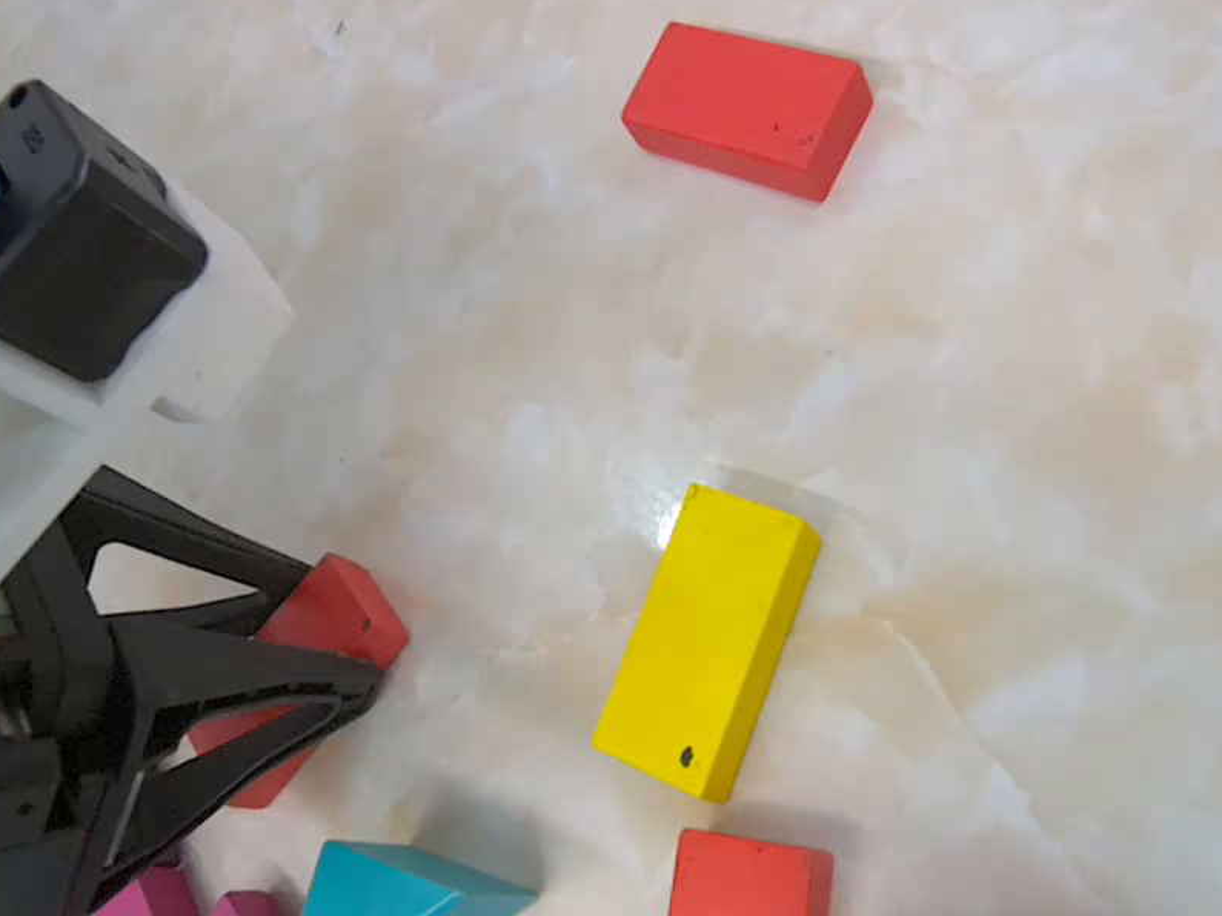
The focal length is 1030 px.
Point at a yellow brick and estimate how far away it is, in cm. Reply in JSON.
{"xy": [730, 580], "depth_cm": 22.6}
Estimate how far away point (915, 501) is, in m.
0.231
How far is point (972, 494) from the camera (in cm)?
22.6
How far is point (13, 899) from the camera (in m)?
0.193
